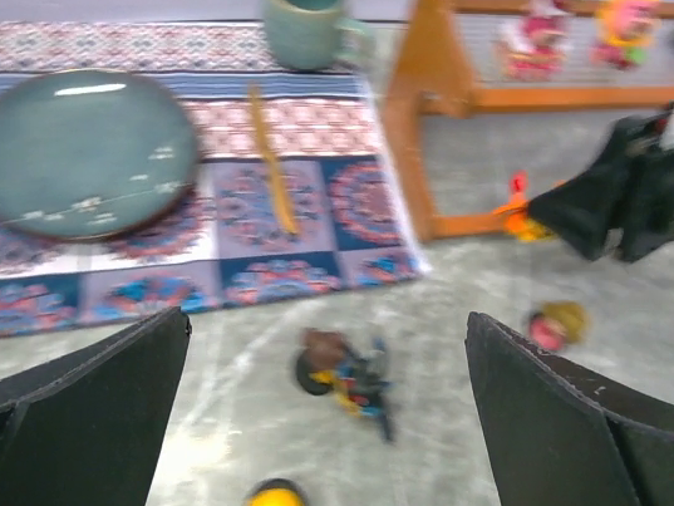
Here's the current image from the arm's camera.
**Question:** How much larger is the depth of the point at (15, 202) than that of the point at (43, 391) in cm?
**Answer:** The point at (15, 202) sits 36.5cm further back.

**Question:** How much larger is the depth of the point at (339, 162) than that of the point at (44, 258) in cm?
**Answer:** The point at (339, 162) sits 10.5cm further back.

**Question:** How much larger is the depth of the point at (669, 293) than that of the point at (628, 504) in cm?
**Answer:** The point at (669, 293) sits 47.4cm further back.

**Question:** how far is the point at (339, 162) from the point at (232, 16) in real life
(Unit: cm)
**Answer:** Estimated: 27.0cm.

**Question:** Estimate the real-world distance between the point at (44, 258) and the point at (669, 293). (Unit: cm)
**Answer:** 64.3cm or so.

**Question:** Can you measure the point at (15, 202) to the point at (43, 391) in cm?
**Answer:** I'd say 44.3cm.

**Question:** Given 100cm, is the point at (232, 16) nearer the camera than that? Return a boolean.
**Answer:** true

